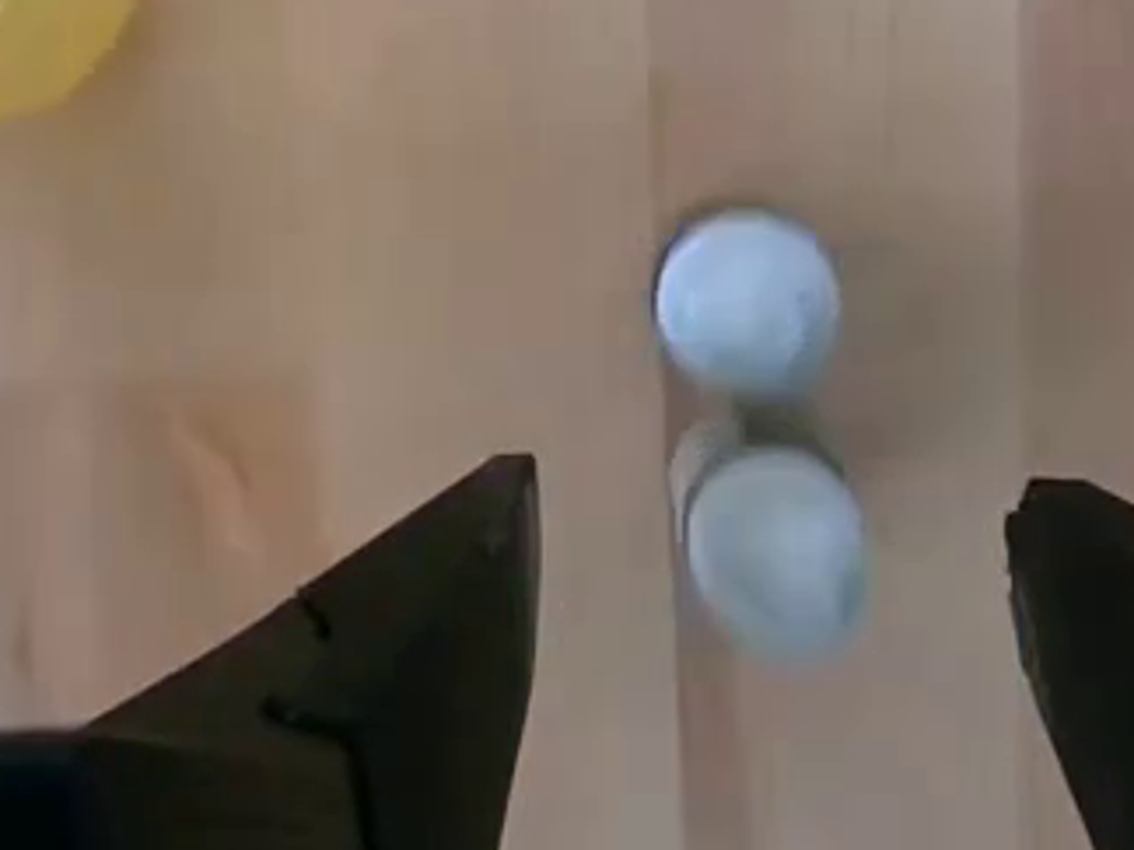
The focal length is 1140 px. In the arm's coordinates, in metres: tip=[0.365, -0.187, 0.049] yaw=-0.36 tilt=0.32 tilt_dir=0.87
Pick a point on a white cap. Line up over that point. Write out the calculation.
White cap: at (750, 285)
Spot straight below the gripper: (789, 513)
Gap right in the image ≈ -0.003 m
Gap up in the image ≈ 0.022 m
Image right, in the arm's axes = (cos(yaw), sin(yaw)) = (cos(-0.36), sin(-0.36)) = (0.936, -0.352)
Image up, in the arm's axes = (-sin(yaw), cos(yaw)) = (0.352, 0.936)
Move = gap right * image right + gap up * image up = -0.003 * (0.936, -0.352) + 0.022 * (0.352, 0.936) = (0.005, 0.022) m
Goal = tip + move = (0.365, -0.187) + (0.005, 0.022) = (0.370, -0.165) m
Distance to move = sqrt(0.005^2 + 0.022^2) = 0.023 m
Already lined up (within 0.02 m)? 0.023 >= 0.02, so no
